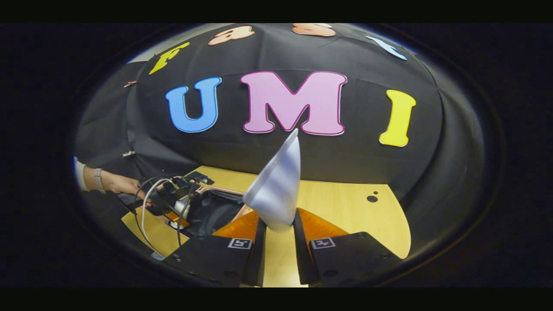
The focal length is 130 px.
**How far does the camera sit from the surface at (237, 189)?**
588 millimetres

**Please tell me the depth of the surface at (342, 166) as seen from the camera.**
527 millimetres

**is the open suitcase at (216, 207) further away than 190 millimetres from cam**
Yes

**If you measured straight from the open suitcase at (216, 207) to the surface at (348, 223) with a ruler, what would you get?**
518 millimetres

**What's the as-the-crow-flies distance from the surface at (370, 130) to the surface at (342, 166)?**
228 millimetres

